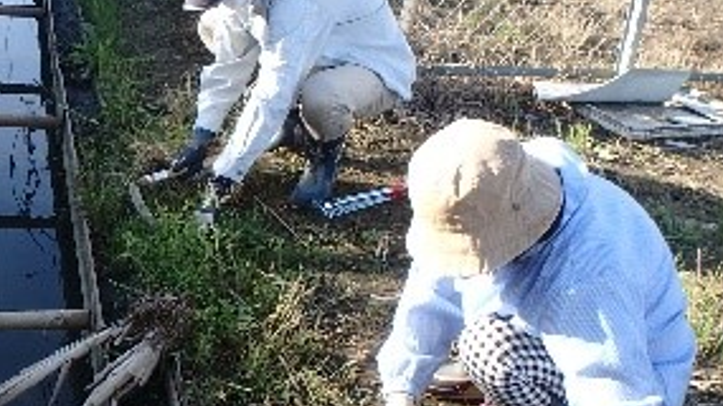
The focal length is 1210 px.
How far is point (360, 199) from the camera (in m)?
4.47
